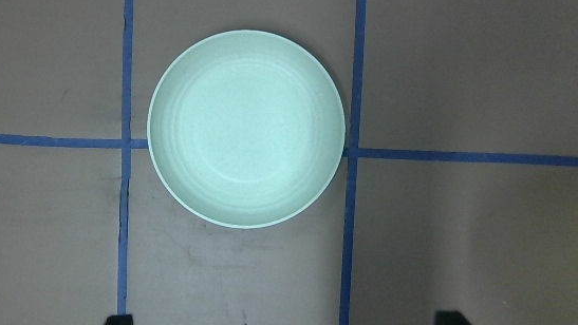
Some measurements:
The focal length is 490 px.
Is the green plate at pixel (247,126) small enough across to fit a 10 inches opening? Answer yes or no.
yes

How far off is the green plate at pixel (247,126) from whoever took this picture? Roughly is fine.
I'd say 51 centimeters.

